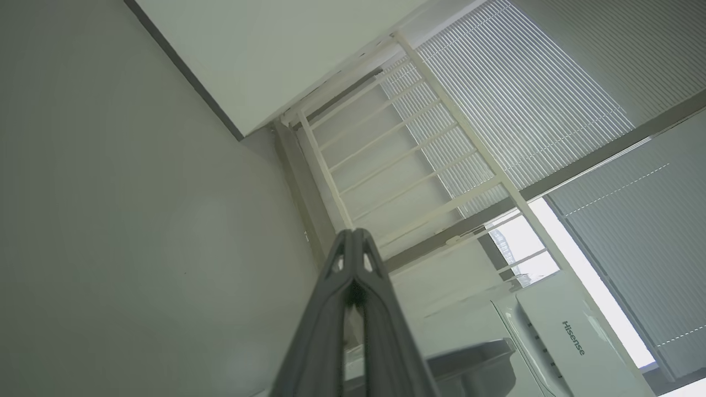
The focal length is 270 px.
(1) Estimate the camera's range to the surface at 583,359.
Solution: Roughly 39.7 cm
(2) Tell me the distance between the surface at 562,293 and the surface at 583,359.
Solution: Roughly 10.2 cm
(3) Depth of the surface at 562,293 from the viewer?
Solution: Roughly 42.6 cm
